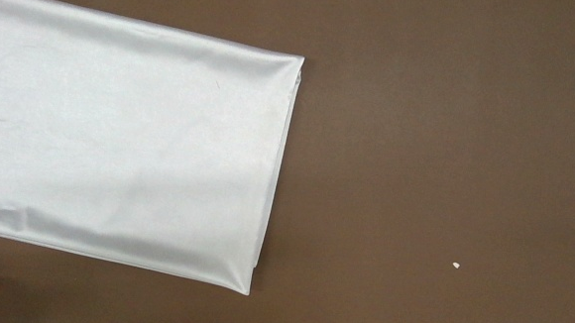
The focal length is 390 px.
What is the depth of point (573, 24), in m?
0.532
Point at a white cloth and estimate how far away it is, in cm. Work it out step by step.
Position in the image: (133, 135)
Endpoints: (88, 254), (141, 22)
Size in pixels = √((141 - 88)² + (254 - 22)²) = 238 px
Physical size ≈ 34.7 cm
Depth = focal length × physical size / size in pixels = 390 × 34.7 / 238 = 56.9 cm
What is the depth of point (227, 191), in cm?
56.1
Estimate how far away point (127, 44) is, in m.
0.536
